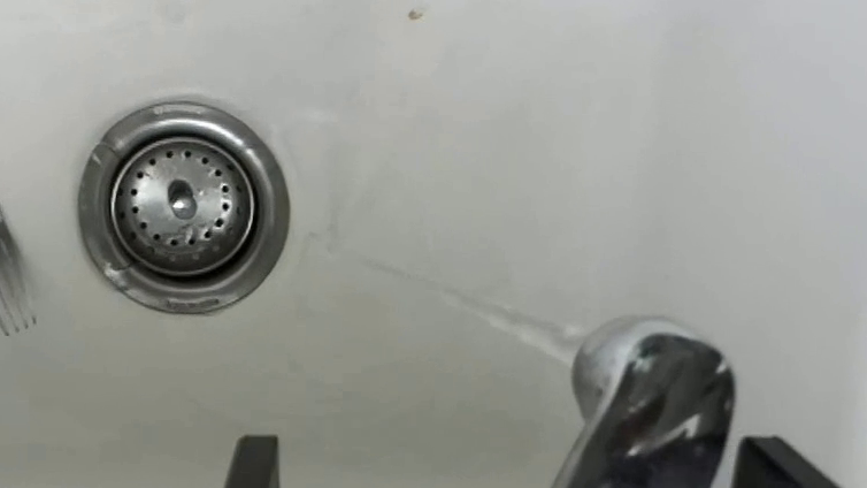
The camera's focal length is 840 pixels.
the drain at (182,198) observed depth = 46.3 centimeters
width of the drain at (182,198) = 11.2 centimeters
